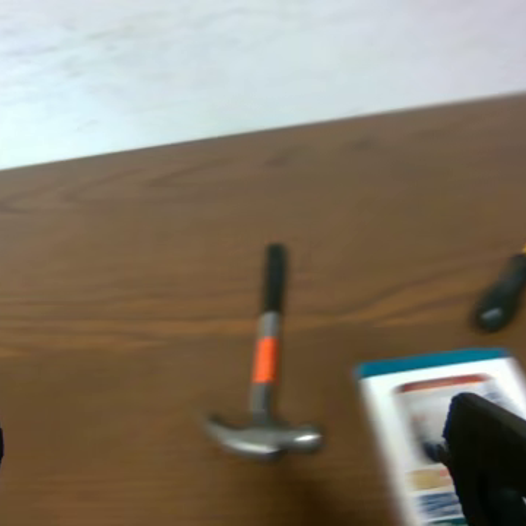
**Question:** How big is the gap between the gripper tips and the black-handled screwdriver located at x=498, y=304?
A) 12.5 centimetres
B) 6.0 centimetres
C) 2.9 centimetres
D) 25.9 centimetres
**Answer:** D

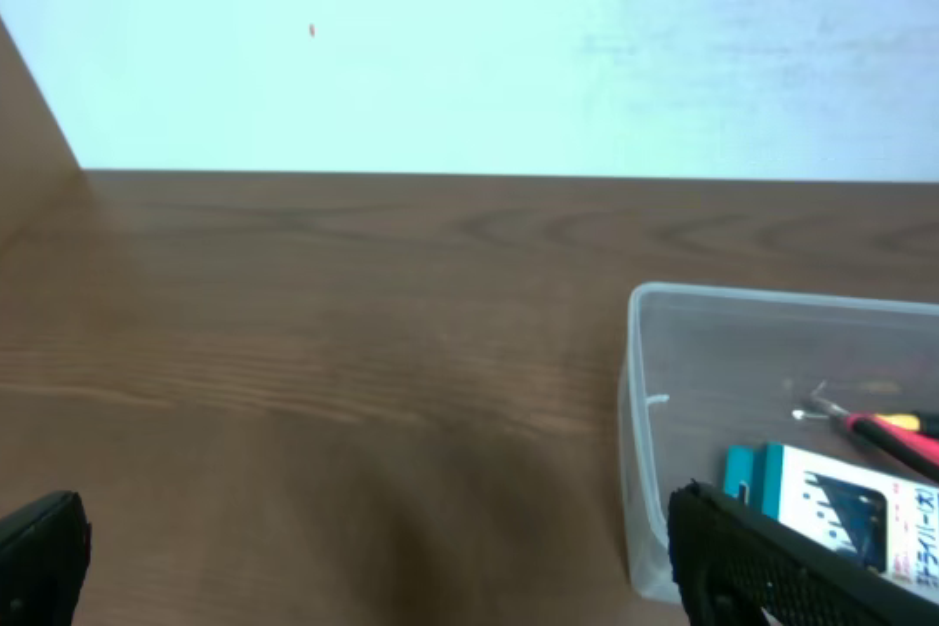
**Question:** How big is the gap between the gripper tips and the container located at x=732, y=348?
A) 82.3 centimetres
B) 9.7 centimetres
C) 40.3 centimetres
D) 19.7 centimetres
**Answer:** C

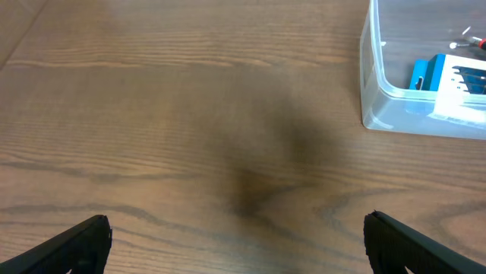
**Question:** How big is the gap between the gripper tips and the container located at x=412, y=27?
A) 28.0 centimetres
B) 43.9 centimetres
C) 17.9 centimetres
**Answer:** B

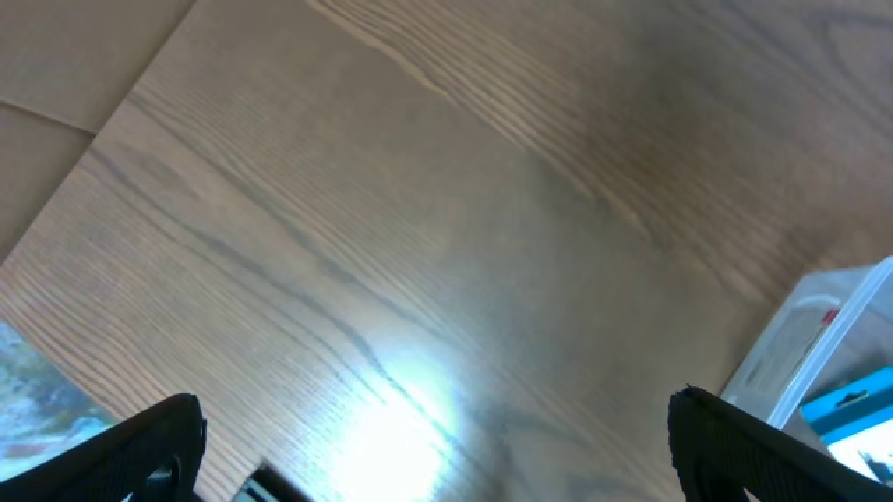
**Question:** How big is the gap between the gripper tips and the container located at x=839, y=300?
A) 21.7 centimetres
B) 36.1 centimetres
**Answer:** B

